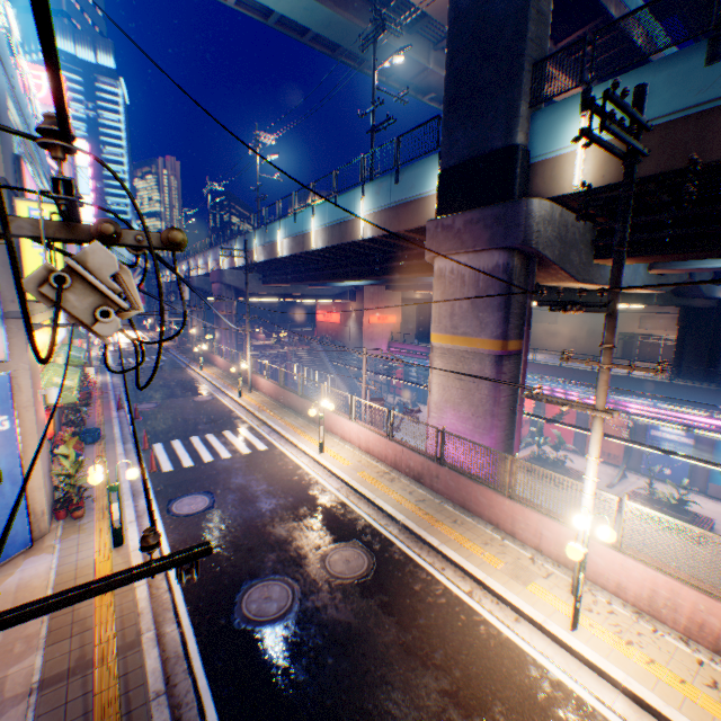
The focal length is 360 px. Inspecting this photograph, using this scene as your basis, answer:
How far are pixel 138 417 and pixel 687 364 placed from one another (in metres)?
41.9

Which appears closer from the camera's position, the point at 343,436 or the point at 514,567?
the point at 514,567

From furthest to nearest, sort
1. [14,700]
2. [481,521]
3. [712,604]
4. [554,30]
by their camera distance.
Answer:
[554,30], [481,521], [712,604], [14,700]

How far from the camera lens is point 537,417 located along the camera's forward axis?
61.0 ft

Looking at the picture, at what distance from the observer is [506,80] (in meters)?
10.6

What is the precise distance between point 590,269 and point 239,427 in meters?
16.8

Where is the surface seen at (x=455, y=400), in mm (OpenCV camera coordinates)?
(3447, 1448, 13055)

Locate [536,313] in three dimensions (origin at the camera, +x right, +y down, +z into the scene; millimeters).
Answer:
(26165, -6938, 53500)

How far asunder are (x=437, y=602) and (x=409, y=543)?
1936mm

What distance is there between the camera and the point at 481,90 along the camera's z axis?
37.0ft

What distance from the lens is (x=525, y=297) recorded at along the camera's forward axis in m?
11.6

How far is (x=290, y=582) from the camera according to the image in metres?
8.29

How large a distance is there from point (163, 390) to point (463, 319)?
72.6ft

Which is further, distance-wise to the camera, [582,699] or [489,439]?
[489,439]

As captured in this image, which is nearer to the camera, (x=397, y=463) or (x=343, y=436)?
(x=397, y=463)

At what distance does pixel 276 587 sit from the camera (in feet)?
26.7

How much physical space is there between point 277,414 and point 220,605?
41.6 feet

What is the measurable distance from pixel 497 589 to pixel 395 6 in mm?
30454

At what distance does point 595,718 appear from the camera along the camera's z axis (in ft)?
18.7

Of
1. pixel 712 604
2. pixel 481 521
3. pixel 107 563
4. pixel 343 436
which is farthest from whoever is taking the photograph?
pixel 343 436

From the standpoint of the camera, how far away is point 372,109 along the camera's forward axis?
17.4 meters

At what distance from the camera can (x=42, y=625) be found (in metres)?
6.85

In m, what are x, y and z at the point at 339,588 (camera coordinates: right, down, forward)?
(-0.47, 5.16, 8.16)
